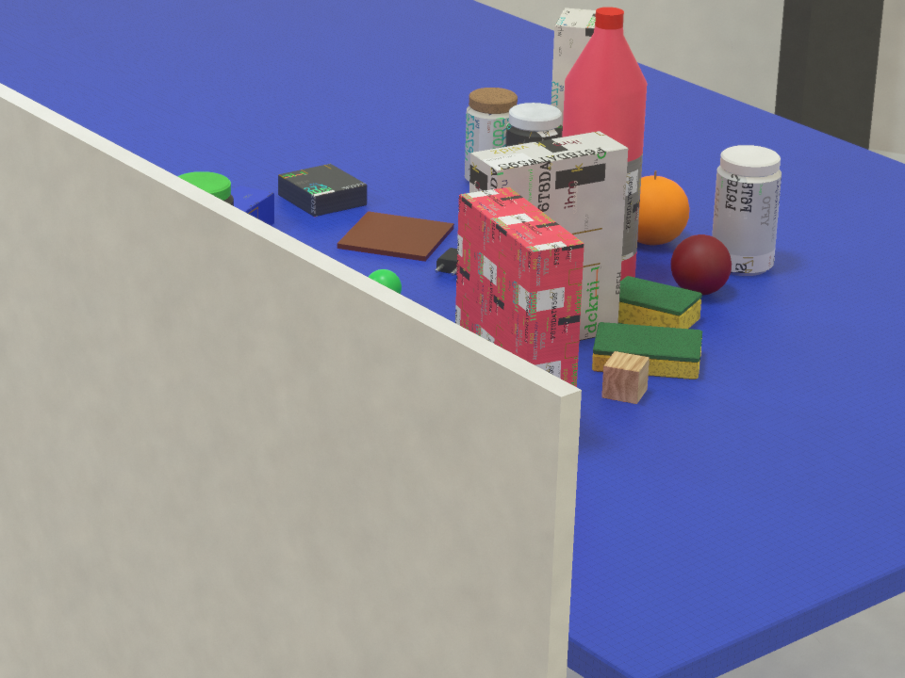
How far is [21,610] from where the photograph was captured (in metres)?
2.607

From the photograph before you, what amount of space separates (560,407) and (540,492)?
0.080 metres

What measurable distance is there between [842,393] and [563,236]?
0.372 metres

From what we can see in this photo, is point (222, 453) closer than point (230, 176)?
Yes

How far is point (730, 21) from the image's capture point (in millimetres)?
5686

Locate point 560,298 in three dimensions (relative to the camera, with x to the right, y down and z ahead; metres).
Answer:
(0.101, -0.038, 2.307)

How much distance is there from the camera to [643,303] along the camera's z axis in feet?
8.530

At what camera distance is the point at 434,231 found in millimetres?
2834

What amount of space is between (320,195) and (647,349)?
541 millimetres

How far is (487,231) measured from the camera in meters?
2.352

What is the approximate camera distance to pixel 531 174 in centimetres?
246.9

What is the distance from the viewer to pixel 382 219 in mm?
2861

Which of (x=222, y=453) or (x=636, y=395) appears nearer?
(x=222, y=453)

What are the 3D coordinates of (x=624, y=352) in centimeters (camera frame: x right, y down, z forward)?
(17.5, 1.4, 249.9)

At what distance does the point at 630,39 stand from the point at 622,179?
3331mm

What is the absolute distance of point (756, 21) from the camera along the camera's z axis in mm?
5660

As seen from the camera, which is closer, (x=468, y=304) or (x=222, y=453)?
(x=222, y=453)
